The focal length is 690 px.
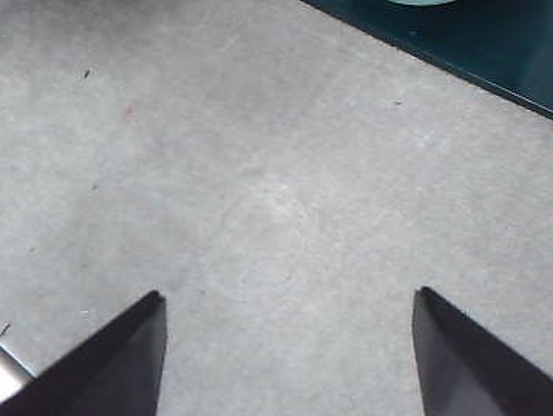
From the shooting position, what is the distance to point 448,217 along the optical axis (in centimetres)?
34.1

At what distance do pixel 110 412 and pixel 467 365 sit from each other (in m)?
0.048

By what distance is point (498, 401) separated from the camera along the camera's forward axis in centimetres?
8.6

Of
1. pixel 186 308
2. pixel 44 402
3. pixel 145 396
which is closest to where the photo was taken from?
pixel 44 402

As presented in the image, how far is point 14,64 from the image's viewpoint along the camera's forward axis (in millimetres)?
453

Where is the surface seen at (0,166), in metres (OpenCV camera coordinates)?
(-0.170, -0.026, 0.432)

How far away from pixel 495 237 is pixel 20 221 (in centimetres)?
26.7

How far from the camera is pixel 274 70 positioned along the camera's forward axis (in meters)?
0.394

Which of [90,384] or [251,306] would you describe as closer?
[90,384]

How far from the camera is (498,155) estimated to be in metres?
0.342

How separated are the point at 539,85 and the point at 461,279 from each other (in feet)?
0.341

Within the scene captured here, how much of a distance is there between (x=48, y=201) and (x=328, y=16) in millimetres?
197

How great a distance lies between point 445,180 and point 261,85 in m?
0.118

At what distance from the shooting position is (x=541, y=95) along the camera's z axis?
339mm

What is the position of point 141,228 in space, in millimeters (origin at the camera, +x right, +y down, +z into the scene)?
(-75, 11, 390)

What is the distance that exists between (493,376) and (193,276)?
0.953 ft

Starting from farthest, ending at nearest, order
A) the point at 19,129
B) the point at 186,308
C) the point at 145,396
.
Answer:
1. the point at 19,129
2. the point at 186,308
3. the point at 145,396

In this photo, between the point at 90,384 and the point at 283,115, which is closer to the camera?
the point at 90,384

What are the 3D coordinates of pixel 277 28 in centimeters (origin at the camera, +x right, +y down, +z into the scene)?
(0.0, -10.5, 40.1)

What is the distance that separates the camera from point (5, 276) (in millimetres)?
407

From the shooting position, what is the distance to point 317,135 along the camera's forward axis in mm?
374

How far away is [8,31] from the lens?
46.3 cm

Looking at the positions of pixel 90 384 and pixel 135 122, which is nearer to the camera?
pixel 90 384
